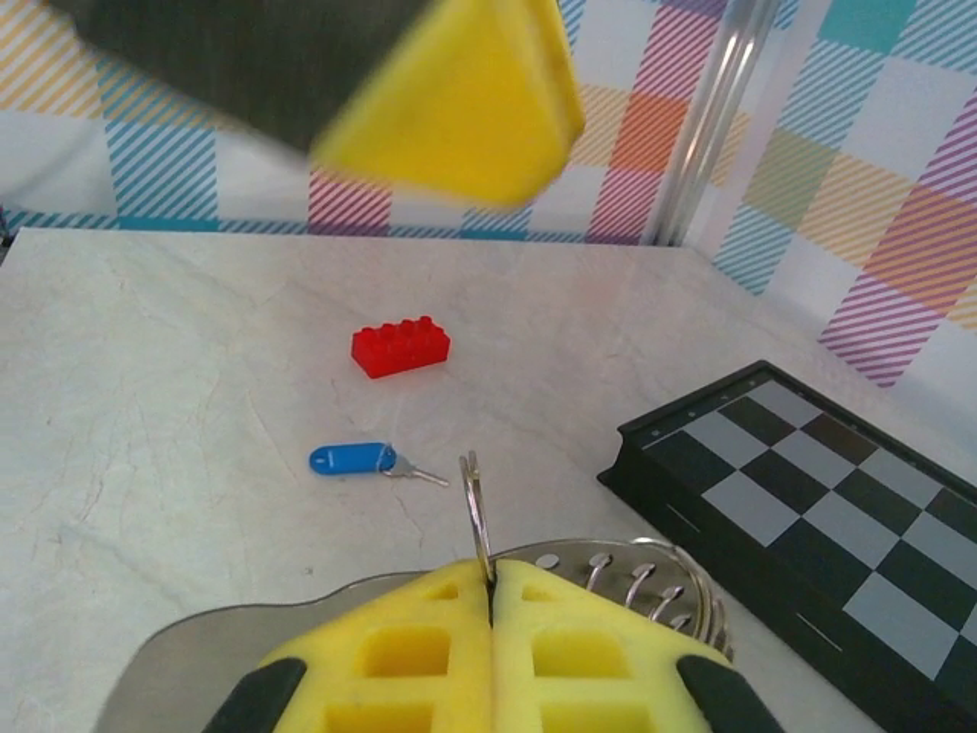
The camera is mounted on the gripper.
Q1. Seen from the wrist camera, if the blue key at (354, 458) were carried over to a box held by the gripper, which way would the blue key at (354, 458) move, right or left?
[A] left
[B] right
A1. [B]

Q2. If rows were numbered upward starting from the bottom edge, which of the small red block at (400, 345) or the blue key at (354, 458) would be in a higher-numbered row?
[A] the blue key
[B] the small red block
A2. [B]

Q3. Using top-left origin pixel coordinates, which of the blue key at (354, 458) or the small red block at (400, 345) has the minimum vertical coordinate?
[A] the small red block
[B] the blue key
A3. [A]

